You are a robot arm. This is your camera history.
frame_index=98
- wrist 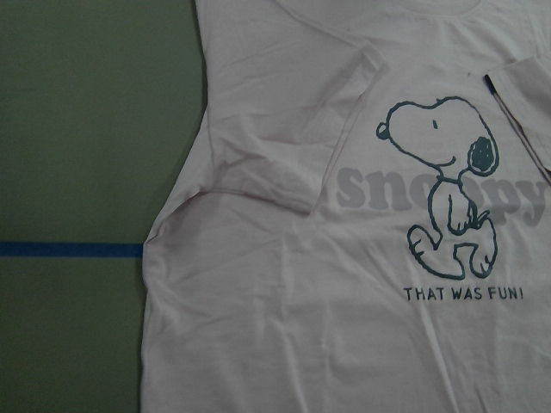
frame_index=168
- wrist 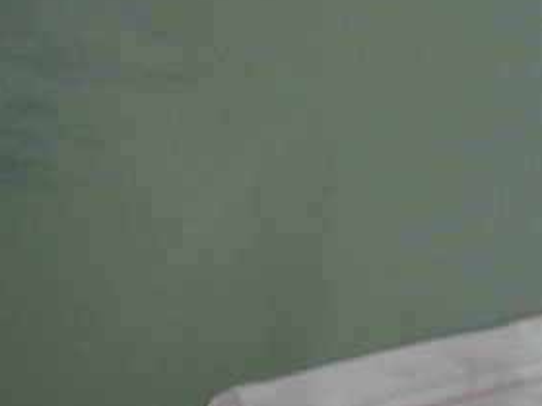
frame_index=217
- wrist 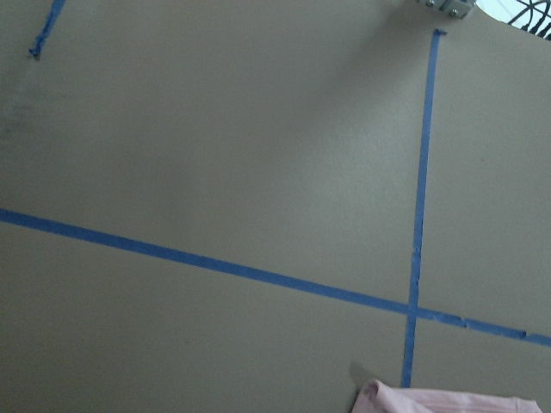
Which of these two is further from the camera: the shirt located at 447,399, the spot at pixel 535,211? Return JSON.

{"answer": "spot at pixel 535,211"}

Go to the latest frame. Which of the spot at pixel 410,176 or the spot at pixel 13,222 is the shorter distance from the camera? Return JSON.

{"answer": "spot at pixel 13,222"}

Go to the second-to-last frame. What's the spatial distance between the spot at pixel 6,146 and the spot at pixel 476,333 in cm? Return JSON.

{"answer_cm": 12.9}

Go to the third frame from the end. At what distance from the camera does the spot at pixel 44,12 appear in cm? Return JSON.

{"answer_cm": 30.9}

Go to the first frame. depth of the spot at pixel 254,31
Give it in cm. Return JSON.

{"answer_cm": 34.5}

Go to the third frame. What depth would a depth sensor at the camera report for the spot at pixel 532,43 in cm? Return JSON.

{"answer_cm": 52.3}

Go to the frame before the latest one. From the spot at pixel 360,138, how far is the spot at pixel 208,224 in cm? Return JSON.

{"answer_cm": 4.8}

